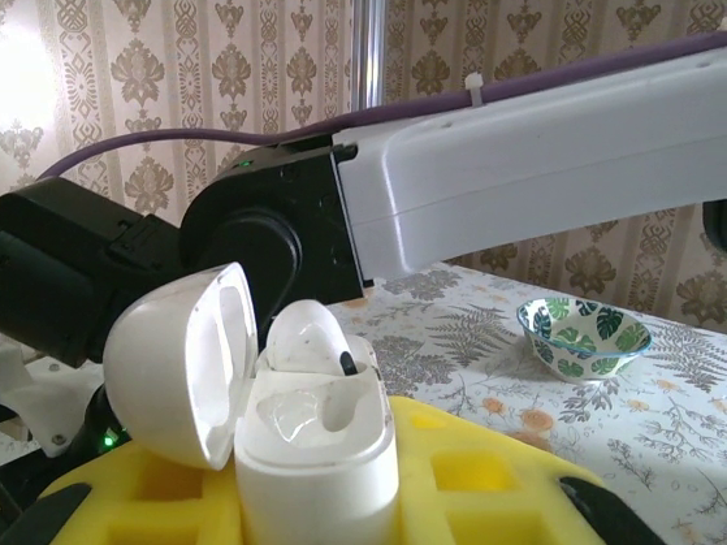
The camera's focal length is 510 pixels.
- Am I right that the small bowl is wider than 8 cm? Reply YES or NO.
= YES.
- Report the depth value at the lid. Give it in centimetres.
= 5.7
- How far into the scene is the small bowl, counting from the camera (centimetres)?
= 45.5
